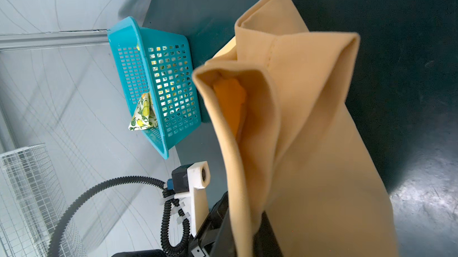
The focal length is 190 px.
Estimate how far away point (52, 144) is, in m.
0.557
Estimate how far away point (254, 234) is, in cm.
7.2
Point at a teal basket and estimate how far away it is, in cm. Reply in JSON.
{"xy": [154, 83], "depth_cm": 34.7}
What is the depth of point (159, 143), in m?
0.451
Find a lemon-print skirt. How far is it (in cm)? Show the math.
Pixel: (142, 117)
Edge pixels: (139, 100), (143, 130)
Size in the image = sqrt((143 - 139)**2 + (130 - 100)**2) = 30 px
Actual size ~ 7.7 cm
Distance = focal length * actual size / size in the image = 190 * 7.7 / 30 = 48.8 cm
